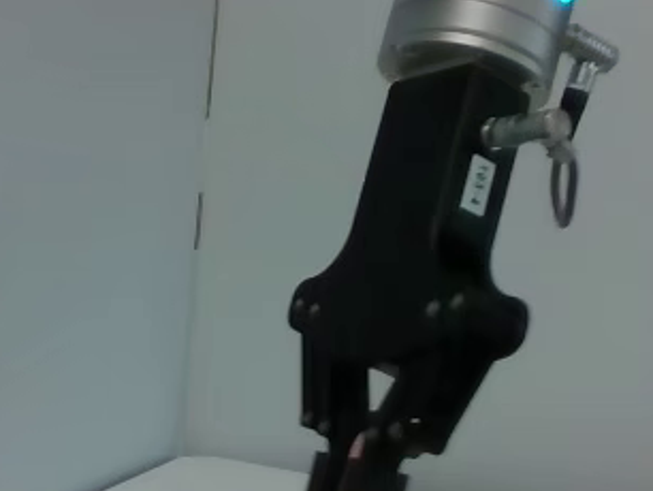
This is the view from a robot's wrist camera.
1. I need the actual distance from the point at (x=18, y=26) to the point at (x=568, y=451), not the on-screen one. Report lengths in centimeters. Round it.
49
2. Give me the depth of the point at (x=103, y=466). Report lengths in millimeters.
879
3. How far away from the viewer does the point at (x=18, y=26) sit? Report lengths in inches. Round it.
28
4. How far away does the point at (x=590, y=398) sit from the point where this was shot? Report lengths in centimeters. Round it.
93
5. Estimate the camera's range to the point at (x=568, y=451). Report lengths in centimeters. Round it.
94
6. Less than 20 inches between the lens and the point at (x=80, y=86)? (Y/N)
N
